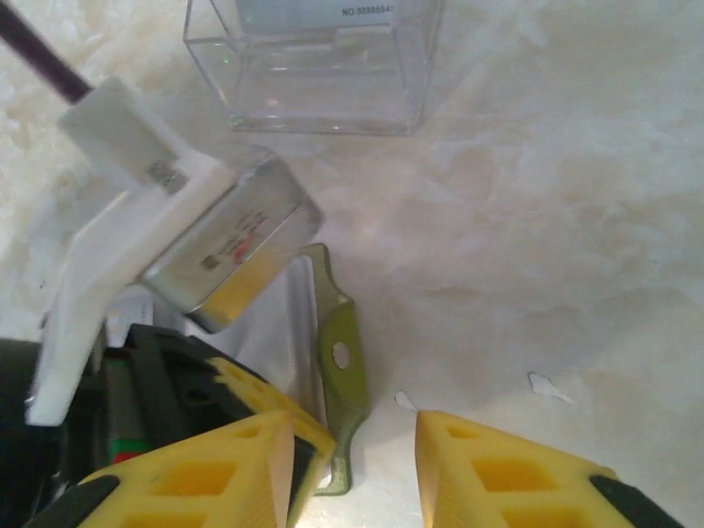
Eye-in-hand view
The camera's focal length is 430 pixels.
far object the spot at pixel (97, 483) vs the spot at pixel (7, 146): the spot at pixel (7, 146)
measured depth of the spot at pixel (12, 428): 9.1 cm
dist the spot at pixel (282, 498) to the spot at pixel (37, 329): 24.3 cm
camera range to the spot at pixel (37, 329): 25.3 cm
